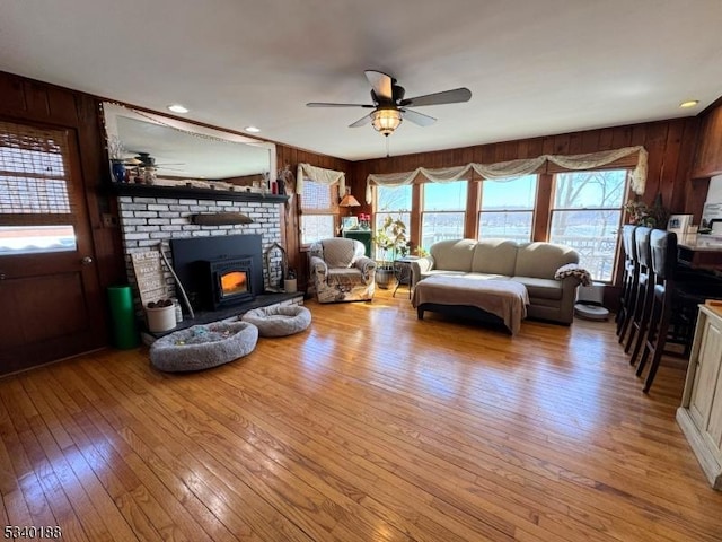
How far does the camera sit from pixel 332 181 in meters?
5.66

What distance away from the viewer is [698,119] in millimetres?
3461

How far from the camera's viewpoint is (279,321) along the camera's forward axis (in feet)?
11.0

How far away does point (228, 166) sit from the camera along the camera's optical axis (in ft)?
13.2

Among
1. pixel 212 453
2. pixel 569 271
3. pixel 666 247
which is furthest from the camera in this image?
pixel 569 271

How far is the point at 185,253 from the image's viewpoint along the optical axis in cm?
361

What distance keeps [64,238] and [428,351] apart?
3.56 metres

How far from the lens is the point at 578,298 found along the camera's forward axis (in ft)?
14.0

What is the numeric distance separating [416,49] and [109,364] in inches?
144

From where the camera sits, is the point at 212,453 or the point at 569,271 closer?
the point at 212,453

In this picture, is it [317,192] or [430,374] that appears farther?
[317,192]

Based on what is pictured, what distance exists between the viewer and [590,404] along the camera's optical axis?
2164 mm

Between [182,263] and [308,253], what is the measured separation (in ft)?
6.78

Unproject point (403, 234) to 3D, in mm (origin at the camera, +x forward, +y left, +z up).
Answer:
(5625, -773, 670)

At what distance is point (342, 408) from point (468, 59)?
8.78 ft

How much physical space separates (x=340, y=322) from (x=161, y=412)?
6.98 feet

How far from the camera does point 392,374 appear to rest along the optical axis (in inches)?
103

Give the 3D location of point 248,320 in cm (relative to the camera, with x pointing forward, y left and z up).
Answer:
(346, 126, -55)

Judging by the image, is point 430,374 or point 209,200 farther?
point 209,200

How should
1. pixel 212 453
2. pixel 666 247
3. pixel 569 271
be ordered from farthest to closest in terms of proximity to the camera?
pixel 569 271
pixel 666 247
pixel 212 453

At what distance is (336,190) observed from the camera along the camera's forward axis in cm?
594

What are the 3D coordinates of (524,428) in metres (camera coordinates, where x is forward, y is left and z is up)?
(1.94, -1.03, -0.99)

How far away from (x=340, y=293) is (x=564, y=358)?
2905mm
